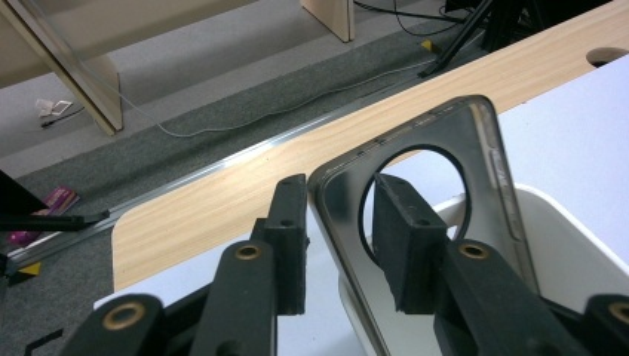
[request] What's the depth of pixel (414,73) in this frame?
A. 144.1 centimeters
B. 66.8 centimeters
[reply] A
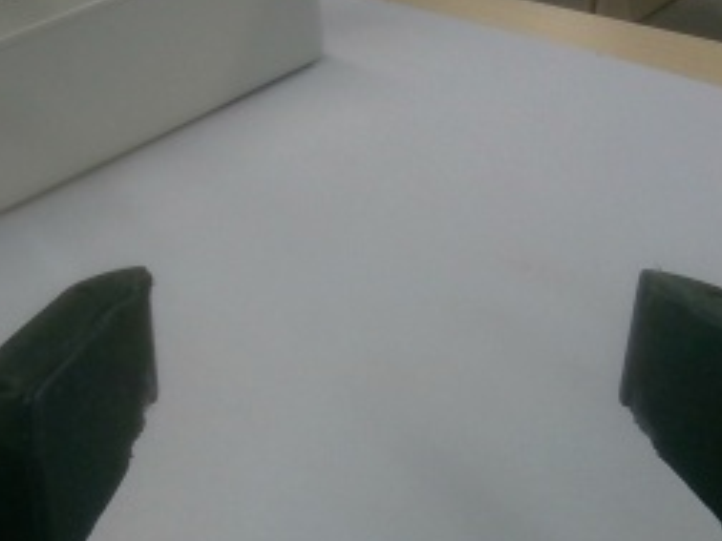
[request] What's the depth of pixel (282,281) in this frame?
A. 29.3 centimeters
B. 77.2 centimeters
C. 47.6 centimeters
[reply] A
